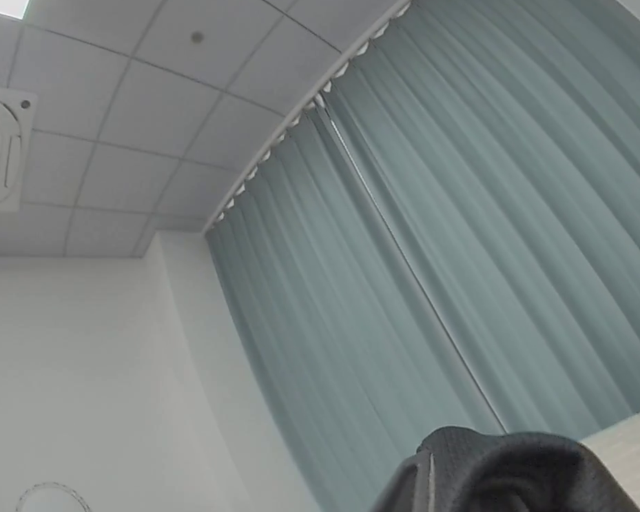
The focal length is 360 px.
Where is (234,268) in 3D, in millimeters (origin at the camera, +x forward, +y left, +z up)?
(3028, 704, -99)

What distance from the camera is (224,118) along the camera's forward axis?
2401 millimetres

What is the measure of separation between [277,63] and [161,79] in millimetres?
698

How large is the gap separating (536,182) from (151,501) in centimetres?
300.6

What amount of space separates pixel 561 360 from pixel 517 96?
1301mm

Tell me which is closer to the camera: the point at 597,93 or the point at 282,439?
the point at 597,93

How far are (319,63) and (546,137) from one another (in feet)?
5.081

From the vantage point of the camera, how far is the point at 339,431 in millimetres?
2206

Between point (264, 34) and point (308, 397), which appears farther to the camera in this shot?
point (308, 397)

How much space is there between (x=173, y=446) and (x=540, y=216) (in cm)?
281.0

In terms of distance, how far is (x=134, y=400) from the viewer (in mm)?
2512

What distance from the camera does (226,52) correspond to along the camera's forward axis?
1.974 metres

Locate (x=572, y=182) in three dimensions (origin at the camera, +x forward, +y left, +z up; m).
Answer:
(1.295, -1.087, 0.344)

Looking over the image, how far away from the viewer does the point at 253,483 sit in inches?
89.24

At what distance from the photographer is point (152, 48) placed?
5.853ft

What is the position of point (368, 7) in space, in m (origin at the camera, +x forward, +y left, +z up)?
(1.972, -0.206, 1.532)

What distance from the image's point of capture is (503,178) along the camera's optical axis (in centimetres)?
152.5

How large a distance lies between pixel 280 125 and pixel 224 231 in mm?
1035

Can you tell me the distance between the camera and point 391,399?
1936mm

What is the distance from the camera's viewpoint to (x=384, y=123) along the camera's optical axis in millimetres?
2029

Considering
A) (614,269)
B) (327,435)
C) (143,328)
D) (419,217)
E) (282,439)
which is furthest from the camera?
(143,328)

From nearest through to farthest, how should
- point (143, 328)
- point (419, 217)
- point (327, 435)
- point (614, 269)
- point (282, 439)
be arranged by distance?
point (614, 269) → point (419, 217) → point (327, 435) → point (282, 439) → point (143, 328)

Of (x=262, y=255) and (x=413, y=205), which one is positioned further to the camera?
(x=262, y=255)
